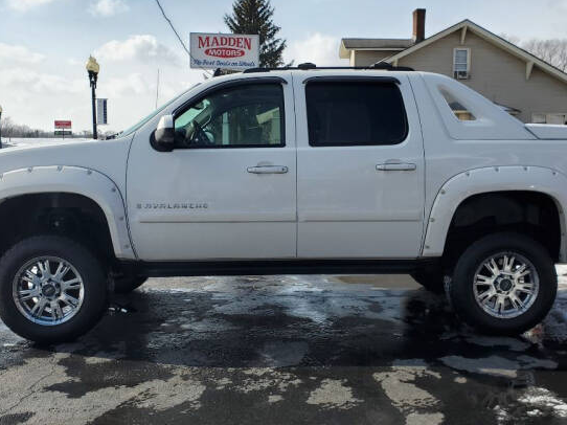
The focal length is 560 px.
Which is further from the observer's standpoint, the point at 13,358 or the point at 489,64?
the point at 489,64

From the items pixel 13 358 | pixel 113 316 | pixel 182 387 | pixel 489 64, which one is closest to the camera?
pixel 182 387

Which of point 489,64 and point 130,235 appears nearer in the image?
point 130,235

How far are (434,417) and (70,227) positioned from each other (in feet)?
10.7

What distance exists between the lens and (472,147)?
4254 mm

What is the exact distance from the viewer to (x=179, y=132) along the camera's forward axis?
4.33 metres

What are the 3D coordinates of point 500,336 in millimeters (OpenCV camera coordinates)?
(1753, 1000, 4390)

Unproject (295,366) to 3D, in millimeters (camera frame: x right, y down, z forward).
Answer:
(87, 1090, 3916)

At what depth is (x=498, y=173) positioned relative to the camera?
13.7 ft

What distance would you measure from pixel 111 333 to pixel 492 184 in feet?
11.0

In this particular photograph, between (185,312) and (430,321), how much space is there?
90.8 inches

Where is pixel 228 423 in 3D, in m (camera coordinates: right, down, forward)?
(-0.30, 1.18, 3.11)

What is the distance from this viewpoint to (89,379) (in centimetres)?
381

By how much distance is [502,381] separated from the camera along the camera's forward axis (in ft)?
11.6

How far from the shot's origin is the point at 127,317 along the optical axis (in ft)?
17.3

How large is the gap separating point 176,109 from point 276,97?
31.1 inches

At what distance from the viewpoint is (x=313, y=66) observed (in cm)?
467

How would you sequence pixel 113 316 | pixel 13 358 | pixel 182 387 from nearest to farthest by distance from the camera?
pixel 182 387 < pixel 13 358 < pixel 113 316

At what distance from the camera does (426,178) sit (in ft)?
13.9

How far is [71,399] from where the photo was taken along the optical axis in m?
3.50

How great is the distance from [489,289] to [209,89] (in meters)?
2.73

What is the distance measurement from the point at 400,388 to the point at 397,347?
784mm
